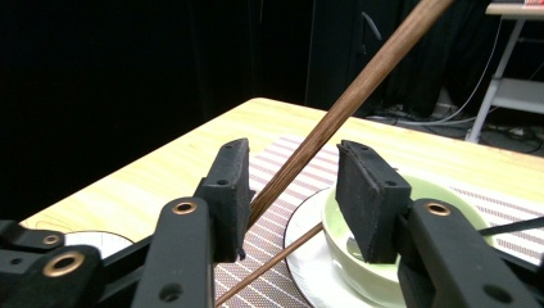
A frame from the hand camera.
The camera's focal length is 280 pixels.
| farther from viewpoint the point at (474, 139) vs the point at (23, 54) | the point at (474, 139) |
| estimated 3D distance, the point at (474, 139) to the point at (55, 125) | 1.972 m |
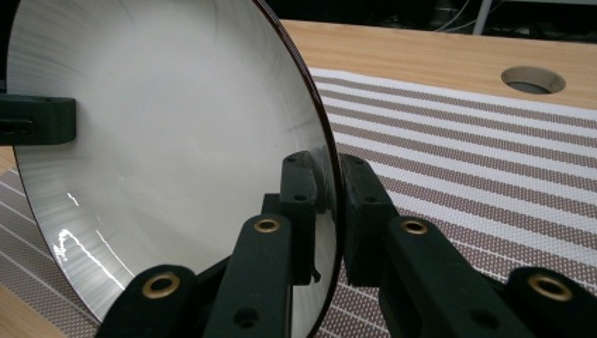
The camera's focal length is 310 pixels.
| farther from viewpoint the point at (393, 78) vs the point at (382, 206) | the point at (393, 78) |
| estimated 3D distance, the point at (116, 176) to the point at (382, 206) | 0.148 m |
